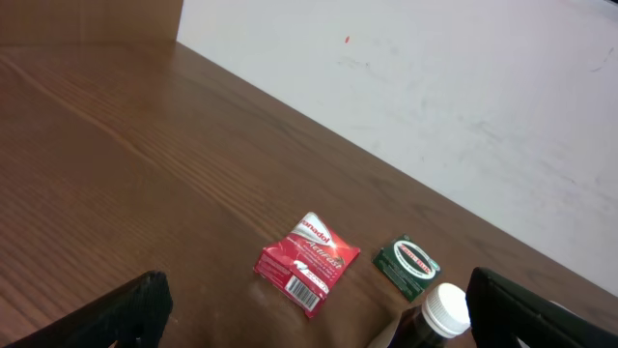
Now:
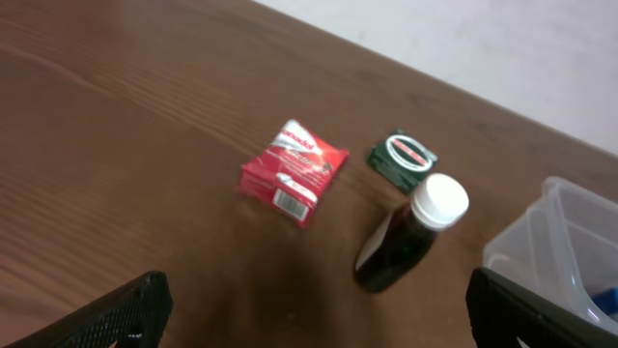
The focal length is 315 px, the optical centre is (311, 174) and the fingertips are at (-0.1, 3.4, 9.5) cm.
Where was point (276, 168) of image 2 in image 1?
[294, 255]
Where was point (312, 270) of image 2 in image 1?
out of view
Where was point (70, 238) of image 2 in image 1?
[90, 292]
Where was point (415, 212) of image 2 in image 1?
[426, 318]
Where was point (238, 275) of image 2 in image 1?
out of view
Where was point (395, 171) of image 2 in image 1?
[401, 275]
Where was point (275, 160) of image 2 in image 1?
[294, 248]
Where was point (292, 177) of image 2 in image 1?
[308, 266]
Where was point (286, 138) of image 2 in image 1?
[305, 229]
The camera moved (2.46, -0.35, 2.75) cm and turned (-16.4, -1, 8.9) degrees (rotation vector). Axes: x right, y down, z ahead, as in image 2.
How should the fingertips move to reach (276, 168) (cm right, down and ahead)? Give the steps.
Same point in image 1: (294, 255)
Lens distortion: small
Without the rotation = (294, 255) rotated by (16.4, 1, -8.9) degrees = (305, 165)
Shift in x = 305 − 276 = 29 px
Pixels from centre = 305 − 311 = -6 px
Depth = (focal length × move right − pixels from centre × move ahead) ÷ shift = (315 × 2.46 − (-6) × 2.75) ÷ 29 = (774.9 − (-16.5)) ÷ 29 = 791.4 ÷ 29 = 27.3 cm
Right of the camera = (x − centre x) × depth ÷ focal length = (276 − 311) × 27.3 ÷ 315 = -3.0 cm
Down from the camera = (y − centre y) × depth ÷ focal length = (168 − 174) × 27.3 ÷ 315 = -0.5 cm
Offset = (right, down, depth) − fingertips = (-3.0, -0.5, 27.3) − (-0.1, 3.4, 9.5) = (-2.9, -3.9, 17.8) cm
Would closing now pinch that exact spot? no
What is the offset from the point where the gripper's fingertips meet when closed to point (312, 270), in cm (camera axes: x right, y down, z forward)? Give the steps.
Same point in image 1: out of view, so can't triangulate
Depth by eye ≈ 25.7 cm
Right of the camera = (x − centre x) × depth ÷ focal length = (312 − 311) × 25.7 ÷ 315 = 0.1 cm
Down from the camera = (y − centre y) × depth ÷ focal length = (270 − 174) × 25.7 ÷ 315 = 7.8 cm
Offset = (right, down, depth) − fingertips = (0.1, 7.8, 25.7) − (-0.1, 3.4, 9.5) = (0.2, 4.4, 16.2) cm
Would closing now pinch that exact spot? no
